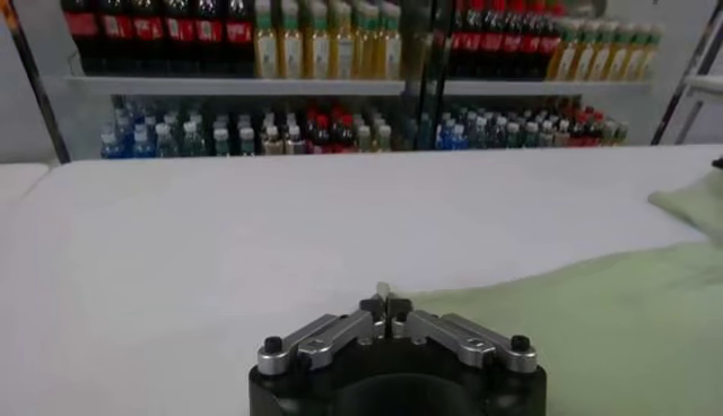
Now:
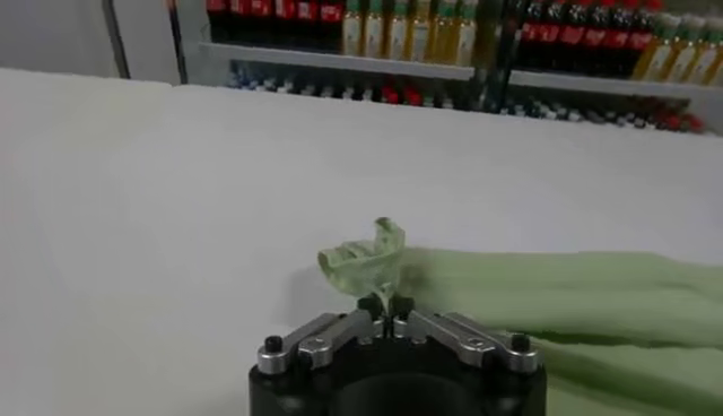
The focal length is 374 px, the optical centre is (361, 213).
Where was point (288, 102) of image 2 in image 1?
[245, 170]
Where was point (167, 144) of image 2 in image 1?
[75, 293]
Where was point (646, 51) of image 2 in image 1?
[555, 54]
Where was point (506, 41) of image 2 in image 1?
[437, 53]
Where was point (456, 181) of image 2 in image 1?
[527, 267]
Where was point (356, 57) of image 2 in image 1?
[275, 79]
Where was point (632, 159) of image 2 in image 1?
[660, 190]
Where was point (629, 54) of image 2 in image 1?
[542, 58]
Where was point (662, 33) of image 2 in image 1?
[566, 36]
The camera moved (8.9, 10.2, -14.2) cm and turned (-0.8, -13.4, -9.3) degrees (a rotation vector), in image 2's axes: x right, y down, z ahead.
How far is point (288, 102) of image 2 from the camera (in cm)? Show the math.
In image 1: (245, 170)
Lens distortion: small
With the camera's turn undone = (245, 170) rotated by (0.8, 13.4, 9.3) degrees = (344, 156)
Parallax in x = 344 − 288 = 56 px
Pixels from centre = 344 − 361 = -17 px
Depth = (focal length × move right − pixels from centre × move ahead) ÷ parallax = (374 × 8.9 − (-17) × (-14.2)) ÷ 56 = (3328.6 − 241.4) ÷ 56 = 3087.2 ÷ 56 = 55.1 cm
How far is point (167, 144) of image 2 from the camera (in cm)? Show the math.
In image 1: (75, 293)
Lens distortion: small
With the camera's turn undone = (75, 293) rotated by (0.8, 13.4, 9.3) degrees = (187, 243)
Parallax in y = 243 − 144 = 99 px
Pixels from centre = 243 − 213 = 30 px
Depth = (focal length × move down − pixels from centre × move ahead) ÷ parallax = (374 × 10.2 − 30 × (-14.2)) ÷ 99 = (3814.8 − (-426)) ÷ 99 = 4240.8 ÷ 99 = 42.8 cm
